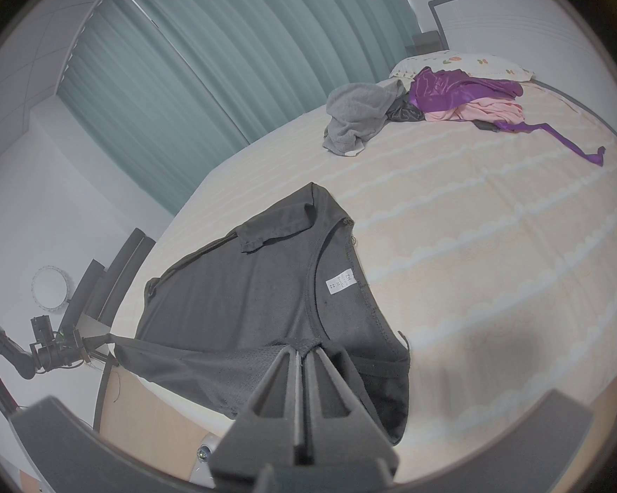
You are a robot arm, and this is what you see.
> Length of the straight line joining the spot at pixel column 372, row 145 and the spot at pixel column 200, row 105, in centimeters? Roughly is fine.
169 centimeters
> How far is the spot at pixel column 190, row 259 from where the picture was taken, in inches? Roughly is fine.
16 inches
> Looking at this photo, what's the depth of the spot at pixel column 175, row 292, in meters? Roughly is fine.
0.36 meters
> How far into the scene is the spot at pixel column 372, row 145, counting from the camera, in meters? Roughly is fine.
0.36 meters
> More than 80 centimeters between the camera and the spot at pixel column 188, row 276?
no
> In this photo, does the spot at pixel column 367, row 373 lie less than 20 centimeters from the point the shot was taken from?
yes
